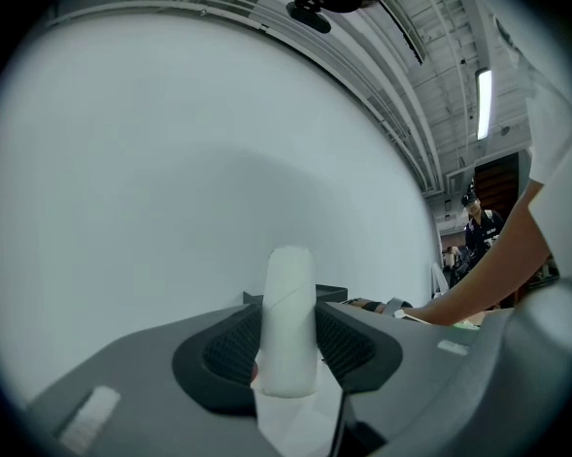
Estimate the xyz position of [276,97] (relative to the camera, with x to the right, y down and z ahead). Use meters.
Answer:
(-0.034, -0.428, 0.386)

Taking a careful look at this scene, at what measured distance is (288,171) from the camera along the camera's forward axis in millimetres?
344

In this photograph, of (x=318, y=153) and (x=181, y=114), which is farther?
(x=318, y=153)

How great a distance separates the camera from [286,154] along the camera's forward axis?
35.0 cm

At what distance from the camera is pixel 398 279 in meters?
0.666

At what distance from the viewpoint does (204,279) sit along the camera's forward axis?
206mm

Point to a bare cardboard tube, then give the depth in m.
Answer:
(289, 295), 0.095 m

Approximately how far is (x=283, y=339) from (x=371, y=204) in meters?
0.660

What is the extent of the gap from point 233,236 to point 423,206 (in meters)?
3.296

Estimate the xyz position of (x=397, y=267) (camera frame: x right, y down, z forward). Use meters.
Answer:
(0.619, 0.216, 0.680)

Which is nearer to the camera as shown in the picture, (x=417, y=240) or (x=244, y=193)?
(x=244, y=193)

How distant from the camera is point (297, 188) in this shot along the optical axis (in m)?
0.349

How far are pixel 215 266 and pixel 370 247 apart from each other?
524 millimetres

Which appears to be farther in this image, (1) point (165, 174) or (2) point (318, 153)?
(2) point (318, 153)

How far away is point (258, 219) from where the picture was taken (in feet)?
0.910

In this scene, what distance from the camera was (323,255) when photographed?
358 mm

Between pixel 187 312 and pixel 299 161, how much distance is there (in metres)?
0.408

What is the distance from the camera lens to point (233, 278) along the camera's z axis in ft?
0.758
